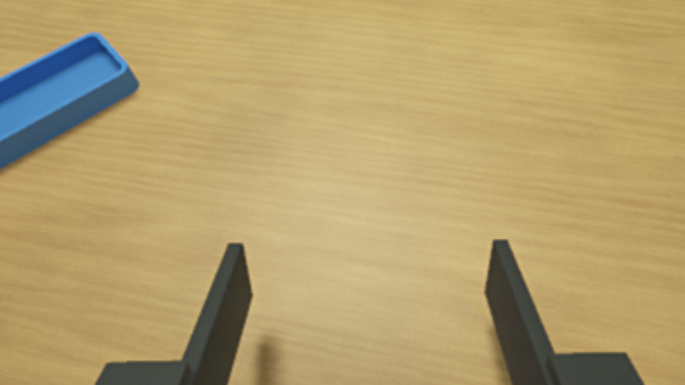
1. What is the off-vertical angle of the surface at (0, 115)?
About 89 deg
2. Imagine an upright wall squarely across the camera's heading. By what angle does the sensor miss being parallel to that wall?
About 58 deg
